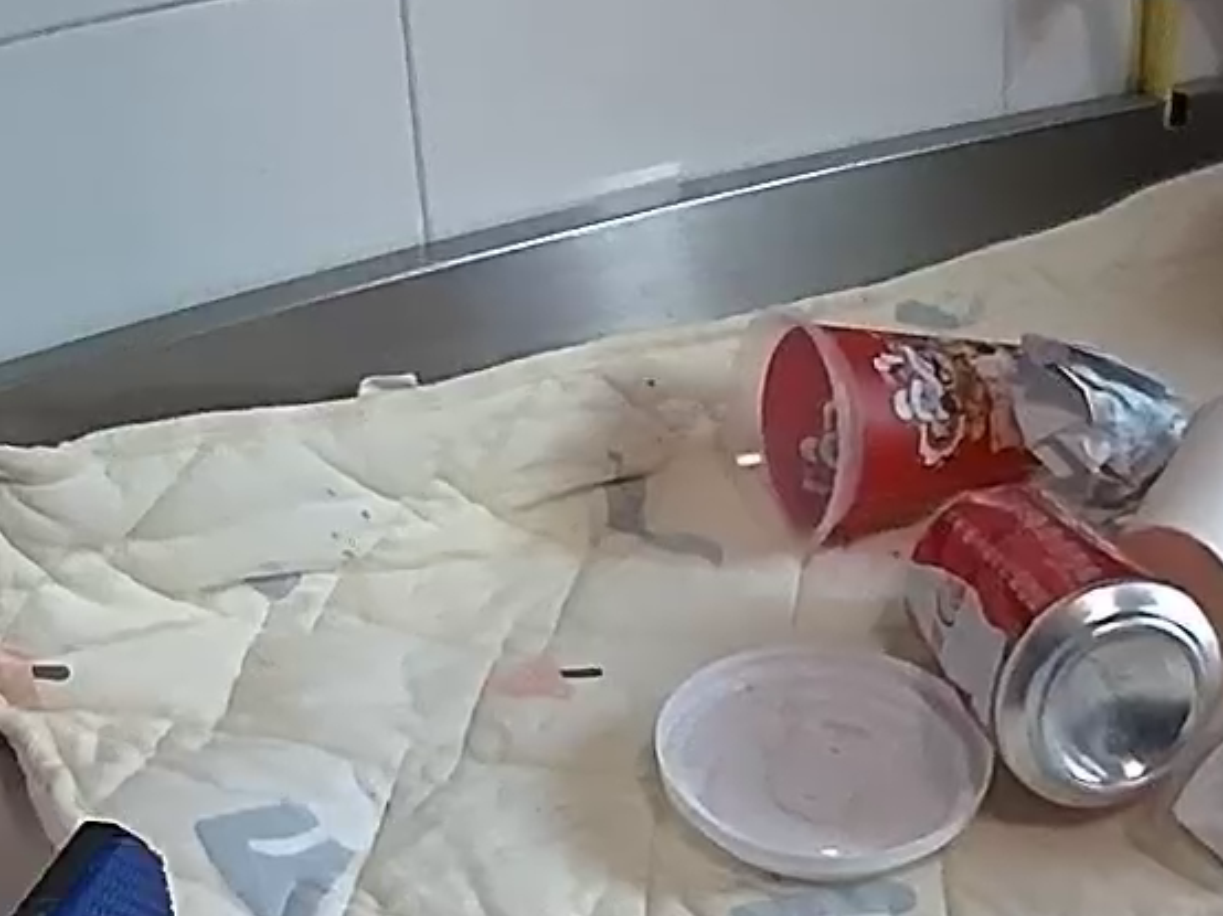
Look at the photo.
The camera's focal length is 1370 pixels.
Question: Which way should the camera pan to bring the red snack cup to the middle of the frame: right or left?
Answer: right

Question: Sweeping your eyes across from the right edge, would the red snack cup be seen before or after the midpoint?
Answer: before

